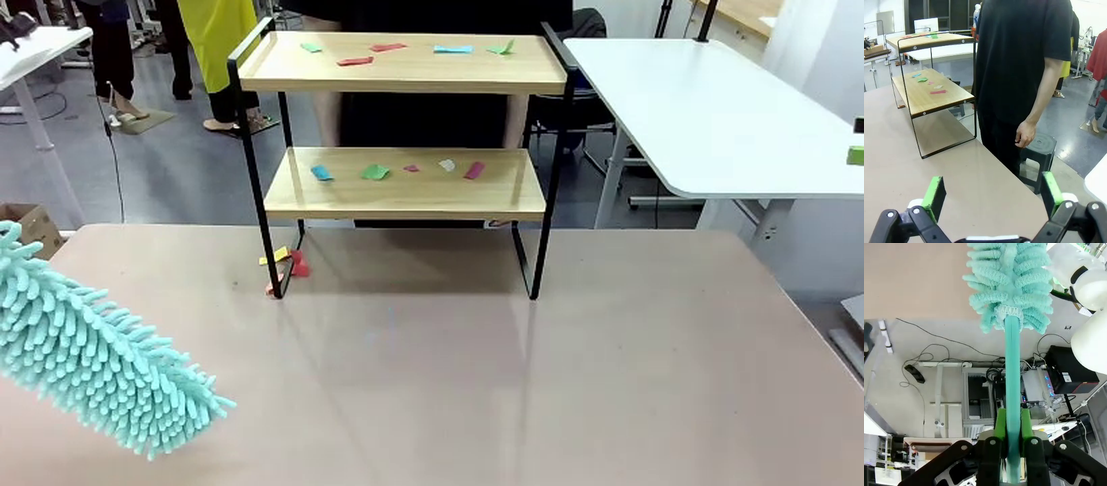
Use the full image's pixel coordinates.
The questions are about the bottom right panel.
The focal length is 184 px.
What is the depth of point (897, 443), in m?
3.90
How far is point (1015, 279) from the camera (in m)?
0.12
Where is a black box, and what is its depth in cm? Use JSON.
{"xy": [1069, 372], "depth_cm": 179.2}
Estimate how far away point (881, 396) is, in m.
2.34
